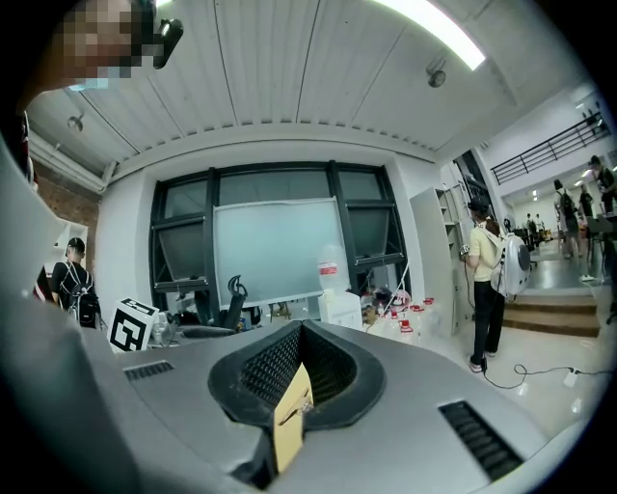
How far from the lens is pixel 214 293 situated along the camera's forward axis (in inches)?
57.44

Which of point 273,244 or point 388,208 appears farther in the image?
point 388,208

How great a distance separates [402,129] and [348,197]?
53.32 inches

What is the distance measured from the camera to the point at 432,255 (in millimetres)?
1454

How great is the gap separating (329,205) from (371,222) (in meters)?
0.69

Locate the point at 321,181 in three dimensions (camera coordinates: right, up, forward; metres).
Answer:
(0.225, 0.979, 2.026)

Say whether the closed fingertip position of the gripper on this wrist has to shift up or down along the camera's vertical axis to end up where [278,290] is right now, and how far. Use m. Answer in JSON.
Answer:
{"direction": "down", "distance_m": 0.449}

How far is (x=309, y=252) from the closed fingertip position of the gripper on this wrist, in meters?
1.69

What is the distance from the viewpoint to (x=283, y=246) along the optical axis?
1.75 metres

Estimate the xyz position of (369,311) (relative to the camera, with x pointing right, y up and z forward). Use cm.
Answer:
(74.1, -72.8, 155.3)

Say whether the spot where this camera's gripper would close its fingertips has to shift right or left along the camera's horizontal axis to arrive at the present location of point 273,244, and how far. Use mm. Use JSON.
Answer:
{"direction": "left", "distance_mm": 387}

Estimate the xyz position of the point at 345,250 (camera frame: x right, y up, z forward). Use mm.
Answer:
(486, -21, 1765)

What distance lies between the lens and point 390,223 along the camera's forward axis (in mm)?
2040

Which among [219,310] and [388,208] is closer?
[219,310]

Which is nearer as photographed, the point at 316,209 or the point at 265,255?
the point at 265,255

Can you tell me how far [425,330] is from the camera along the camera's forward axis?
1236mm

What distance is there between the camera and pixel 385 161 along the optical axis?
6.455ft

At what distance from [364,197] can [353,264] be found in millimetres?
1134

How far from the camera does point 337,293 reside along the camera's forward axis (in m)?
1.16

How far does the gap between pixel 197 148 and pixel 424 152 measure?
3.51 meters

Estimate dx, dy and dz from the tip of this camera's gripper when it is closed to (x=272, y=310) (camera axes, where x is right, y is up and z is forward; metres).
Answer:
(-0.417, -0.720, 1.629)

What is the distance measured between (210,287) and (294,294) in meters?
0.98

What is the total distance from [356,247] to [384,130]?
70.29 inches

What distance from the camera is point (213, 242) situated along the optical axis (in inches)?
61.34

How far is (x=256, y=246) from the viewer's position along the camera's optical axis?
5.552 feet
